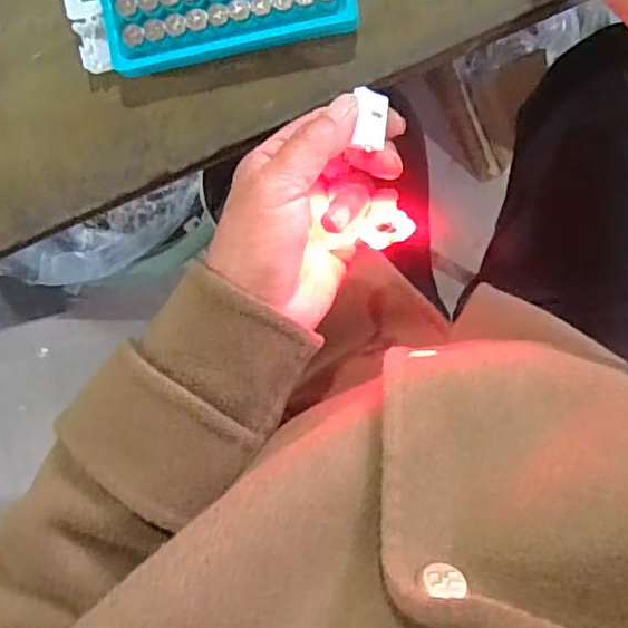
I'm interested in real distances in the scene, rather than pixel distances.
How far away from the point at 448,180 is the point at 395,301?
0.621 metres

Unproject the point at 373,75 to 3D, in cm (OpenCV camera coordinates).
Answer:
(3.2, -12.8, 33.4)

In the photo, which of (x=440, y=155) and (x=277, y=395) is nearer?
(x=277, y=395)

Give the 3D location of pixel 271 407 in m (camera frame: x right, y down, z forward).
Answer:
(-0.019, 0.043, 0.306)

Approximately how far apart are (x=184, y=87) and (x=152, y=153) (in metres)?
0.040

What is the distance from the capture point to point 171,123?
13.99 inches

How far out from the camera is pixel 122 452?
284mm

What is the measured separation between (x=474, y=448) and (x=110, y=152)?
0.253m

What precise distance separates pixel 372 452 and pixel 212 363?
8.9 centimetres

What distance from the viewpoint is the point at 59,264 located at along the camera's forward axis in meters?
0.881

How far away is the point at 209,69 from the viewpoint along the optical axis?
345mm

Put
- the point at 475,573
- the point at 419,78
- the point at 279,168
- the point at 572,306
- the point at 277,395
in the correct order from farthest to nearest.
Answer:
the point at 419,78 → the point at 572,306 → the point at 277,395 → the point at 279,168 → the point at 475,573

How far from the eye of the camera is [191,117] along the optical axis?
0.353 metres

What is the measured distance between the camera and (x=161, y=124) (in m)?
0.356

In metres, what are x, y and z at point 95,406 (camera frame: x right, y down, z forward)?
(-0.096, 0.040, 0.296)

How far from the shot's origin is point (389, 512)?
21.6cm

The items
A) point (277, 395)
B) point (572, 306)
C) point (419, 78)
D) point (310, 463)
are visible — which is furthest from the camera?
point (419, 78)

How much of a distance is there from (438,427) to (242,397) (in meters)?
0.095

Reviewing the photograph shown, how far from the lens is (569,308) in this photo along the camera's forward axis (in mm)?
418

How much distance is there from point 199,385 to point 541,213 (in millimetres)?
273

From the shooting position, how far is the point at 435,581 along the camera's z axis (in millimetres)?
198

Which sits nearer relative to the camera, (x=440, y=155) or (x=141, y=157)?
(x=141, y=157)
